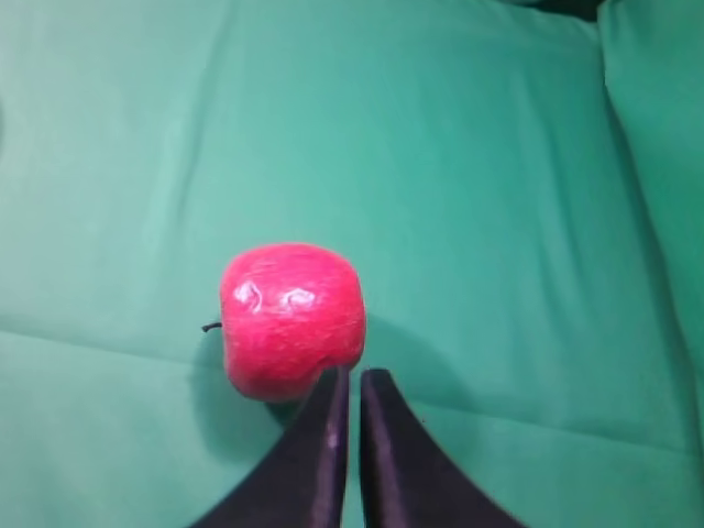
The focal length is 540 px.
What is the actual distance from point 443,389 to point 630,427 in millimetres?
112

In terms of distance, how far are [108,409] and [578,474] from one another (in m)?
0.253

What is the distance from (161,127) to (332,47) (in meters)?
0.147

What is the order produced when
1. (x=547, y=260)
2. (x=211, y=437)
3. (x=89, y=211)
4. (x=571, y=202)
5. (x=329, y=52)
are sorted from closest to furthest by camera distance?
(x=211, y=437) < (x=89, y=211) < (x=547, y=260) < (x=571, y=202) < (x=329, y=52)

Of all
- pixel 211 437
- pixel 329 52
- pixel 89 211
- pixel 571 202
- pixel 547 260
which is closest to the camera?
pixel 211 437

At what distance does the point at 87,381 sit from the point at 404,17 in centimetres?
35.8

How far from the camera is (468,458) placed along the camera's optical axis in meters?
0.082

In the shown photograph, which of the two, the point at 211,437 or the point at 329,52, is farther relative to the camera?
the point at 329,52

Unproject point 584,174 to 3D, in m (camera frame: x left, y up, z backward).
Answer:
(-0.171, 0.059, -0.399)

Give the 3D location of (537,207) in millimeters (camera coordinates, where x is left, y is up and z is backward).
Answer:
(-130, 33, -380)

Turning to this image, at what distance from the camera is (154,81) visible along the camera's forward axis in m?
0.380

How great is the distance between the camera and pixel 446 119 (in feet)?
1.328

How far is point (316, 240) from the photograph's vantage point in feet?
1.122

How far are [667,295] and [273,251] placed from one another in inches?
10.53

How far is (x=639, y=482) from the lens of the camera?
30.4 centimetres

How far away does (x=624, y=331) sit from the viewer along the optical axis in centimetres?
34.5

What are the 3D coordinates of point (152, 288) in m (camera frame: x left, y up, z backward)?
(0.114, -0.019, -0.312)

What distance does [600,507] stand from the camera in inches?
11.62

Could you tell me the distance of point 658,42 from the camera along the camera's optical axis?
395 mm

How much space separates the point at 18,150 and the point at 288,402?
32.3 cm

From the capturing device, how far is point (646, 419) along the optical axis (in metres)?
0.321

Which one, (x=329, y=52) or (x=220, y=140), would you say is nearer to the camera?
(x=220, y=140)

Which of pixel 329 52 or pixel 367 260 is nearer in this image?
pixel 367 260
